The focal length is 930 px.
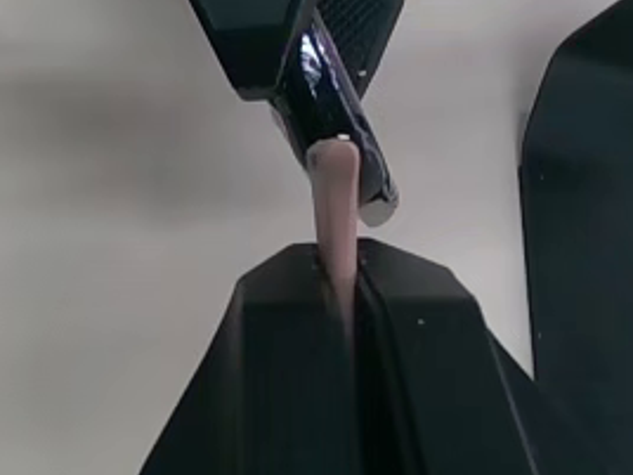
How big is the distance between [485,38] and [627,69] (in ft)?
0.122

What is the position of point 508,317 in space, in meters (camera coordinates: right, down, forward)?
(0.044, 0.018, 0.222)

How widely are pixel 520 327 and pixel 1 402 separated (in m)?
0.119

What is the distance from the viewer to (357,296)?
8.4 centimetres

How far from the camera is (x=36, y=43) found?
187 millimetres

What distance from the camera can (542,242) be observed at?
0.230 meters

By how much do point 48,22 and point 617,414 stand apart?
6.04 inches

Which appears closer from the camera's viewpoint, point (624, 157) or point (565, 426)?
point (565, 426)

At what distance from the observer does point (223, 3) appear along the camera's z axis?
0.103 m

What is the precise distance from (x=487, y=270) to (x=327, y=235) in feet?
0.459

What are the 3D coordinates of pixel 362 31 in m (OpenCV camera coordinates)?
(0.007, -0.033, 0.150)

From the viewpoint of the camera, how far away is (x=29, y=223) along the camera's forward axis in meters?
0.174

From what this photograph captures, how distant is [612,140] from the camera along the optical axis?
24.8cm

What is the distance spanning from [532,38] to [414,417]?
210 mm

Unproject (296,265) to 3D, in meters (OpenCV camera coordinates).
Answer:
(-0.002, 0.003, 0.089)

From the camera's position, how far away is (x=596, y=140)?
246 mm

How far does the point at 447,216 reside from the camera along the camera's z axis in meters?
0.225

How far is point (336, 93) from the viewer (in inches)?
4.47

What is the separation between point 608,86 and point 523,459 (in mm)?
200
